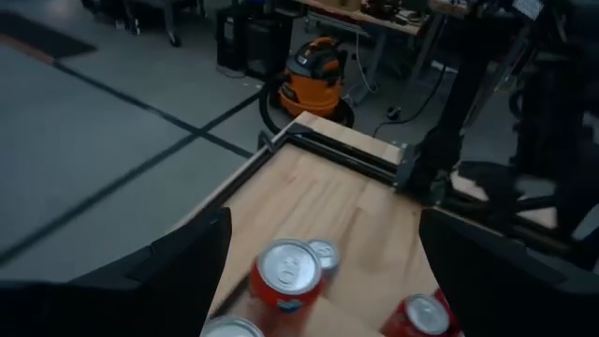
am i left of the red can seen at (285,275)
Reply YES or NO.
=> NO
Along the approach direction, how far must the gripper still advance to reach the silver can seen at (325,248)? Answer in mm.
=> 285
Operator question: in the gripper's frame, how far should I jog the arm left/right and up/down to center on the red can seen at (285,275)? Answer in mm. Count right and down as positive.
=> -23, 109
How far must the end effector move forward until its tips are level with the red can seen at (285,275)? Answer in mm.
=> 107
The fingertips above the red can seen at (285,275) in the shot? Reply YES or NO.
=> YES
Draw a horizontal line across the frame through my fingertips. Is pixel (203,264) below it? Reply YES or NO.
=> YES
